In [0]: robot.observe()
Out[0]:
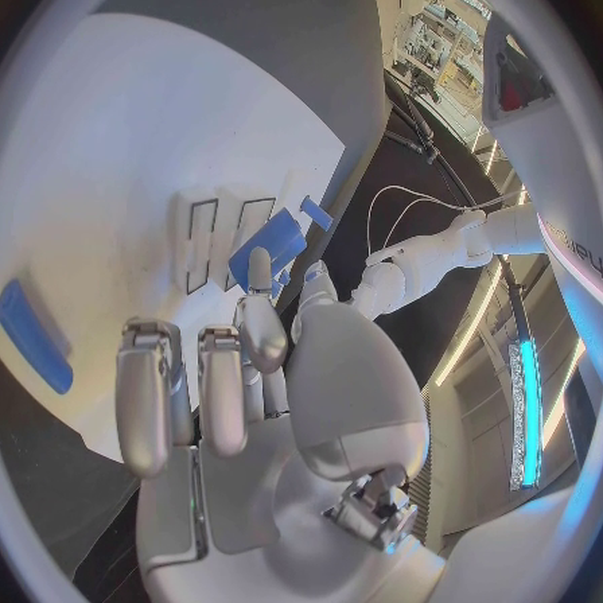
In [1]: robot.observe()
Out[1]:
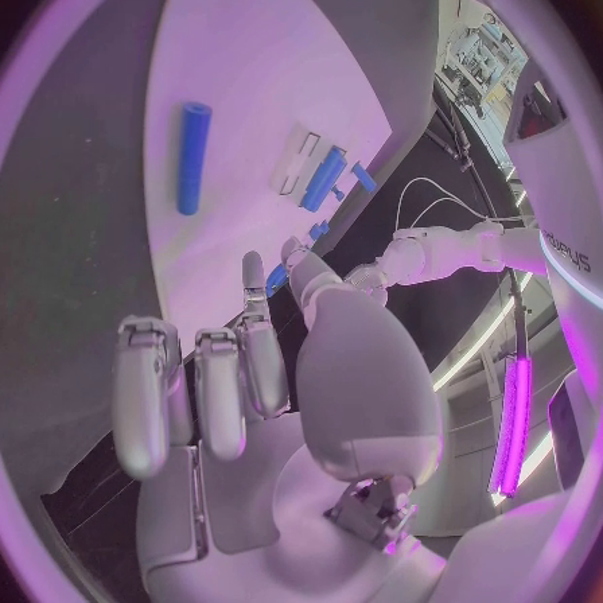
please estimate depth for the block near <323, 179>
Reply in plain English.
Maybe 17.3 cm.
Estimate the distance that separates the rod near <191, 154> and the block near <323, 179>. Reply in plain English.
Roughly 13.7 cm in a straight line.
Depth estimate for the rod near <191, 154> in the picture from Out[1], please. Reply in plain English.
It's roughly 6.8 cm from the lens.
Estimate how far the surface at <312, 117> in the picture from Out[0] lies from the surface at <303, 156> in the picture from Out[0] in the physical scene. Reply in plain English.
Approximately 3.4 cm.
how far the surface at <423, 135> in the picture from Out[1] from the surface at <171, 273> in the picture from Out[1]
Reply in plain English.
Around 84.4 cm.
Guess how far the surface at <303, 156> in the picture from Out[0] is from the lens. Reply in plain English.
Maybe 16.7 cm.
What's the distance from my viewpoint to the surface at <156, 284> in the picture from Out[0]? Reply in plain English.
Maybe 9.1 cm.
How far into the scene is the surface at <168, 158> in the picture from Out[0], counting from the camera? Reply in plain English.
About 6.0 cm from the camera.
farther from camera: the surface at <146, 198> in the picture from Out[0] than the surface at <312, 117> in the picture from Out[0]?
nope
